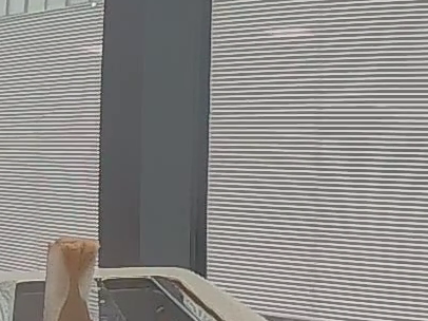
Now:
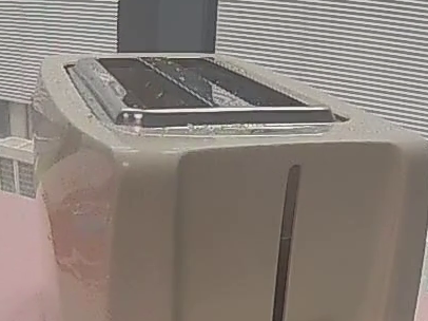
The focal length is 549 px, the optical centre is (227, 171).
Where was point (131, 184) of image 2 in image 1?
out of view
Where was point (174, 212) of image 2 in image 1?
out of view
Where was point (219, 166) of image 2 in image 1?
out of view
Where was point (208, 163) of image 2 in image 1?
out of view
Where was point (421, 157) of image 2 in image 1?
out of view
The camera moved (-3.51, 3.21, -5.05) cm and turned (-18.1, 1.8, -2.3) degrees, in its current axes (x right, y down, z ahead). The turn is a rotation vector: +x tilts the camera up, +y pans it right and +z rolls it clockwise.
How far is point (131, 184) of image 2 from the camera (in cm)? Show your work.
Match in image 1: out of view, so can't triangulate
Depth ~ 14.4 cm
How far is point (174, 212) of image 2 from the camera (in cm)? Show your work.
Match in image 1: out of view, so can't triangulate
Depth ~ 14.8 cm
